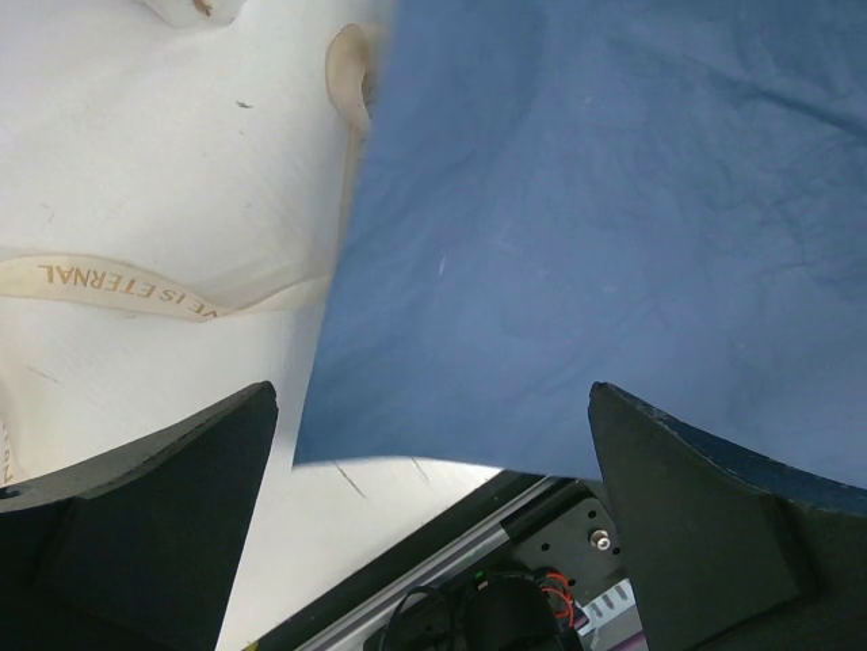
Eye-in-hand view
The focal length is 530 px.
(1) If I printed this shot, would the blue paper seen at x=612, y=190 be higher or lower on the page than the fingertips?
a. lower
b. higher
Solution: b
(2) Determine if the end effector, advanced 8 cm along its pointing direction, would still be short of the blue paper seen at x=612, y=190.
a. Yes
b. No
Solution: a
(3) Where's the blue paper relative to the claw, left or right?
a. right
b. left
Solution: a
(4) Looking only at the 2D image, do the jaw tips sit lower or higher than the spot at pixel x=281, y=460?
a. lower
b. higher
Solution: b
